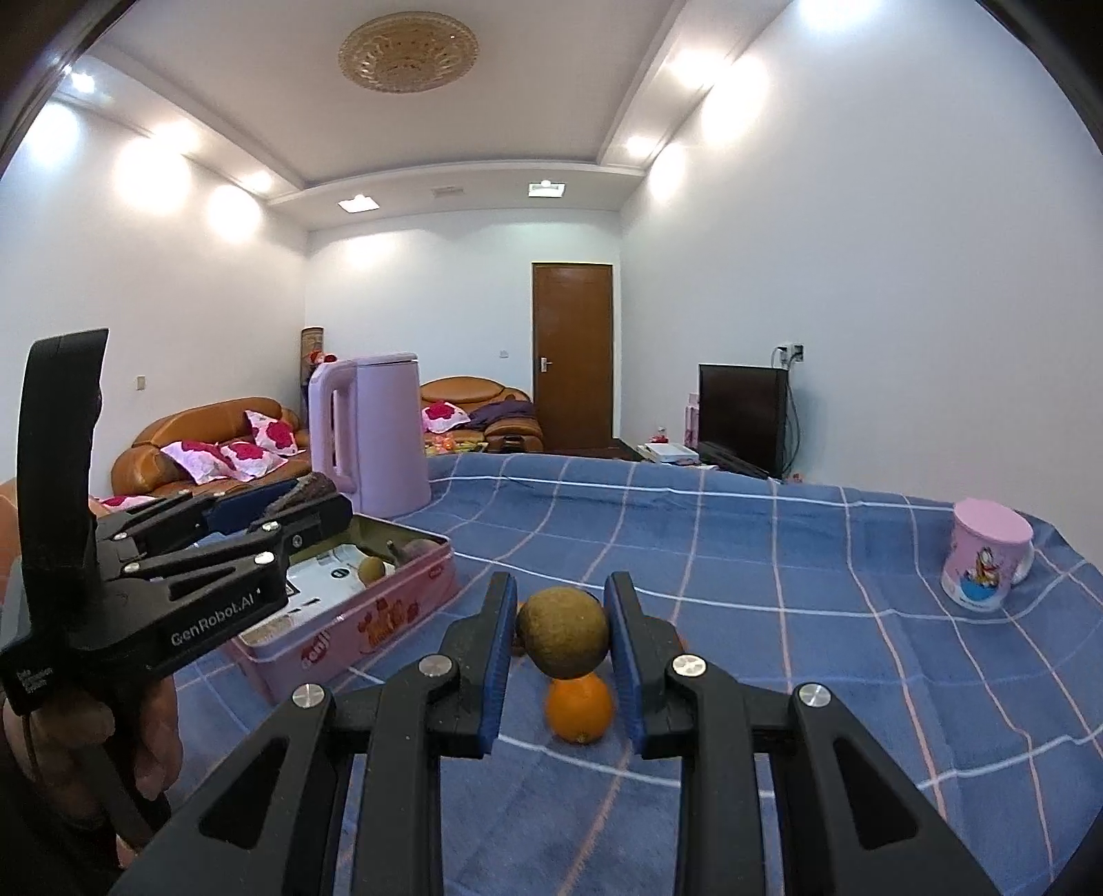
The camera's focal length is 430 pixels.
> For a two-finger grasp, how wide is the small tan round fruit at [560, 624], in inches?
I'd put it at 0.9 inches.
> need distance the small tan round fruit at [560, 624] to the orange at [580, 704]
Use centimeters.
That's roughly 12.3 centimeters.
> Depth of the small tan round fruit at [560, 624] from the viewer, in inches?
The small tan round fruit at [560, 624] sits about 3.9 inches away.
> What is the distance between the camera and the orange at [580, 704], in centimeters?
19.3 centimeters.
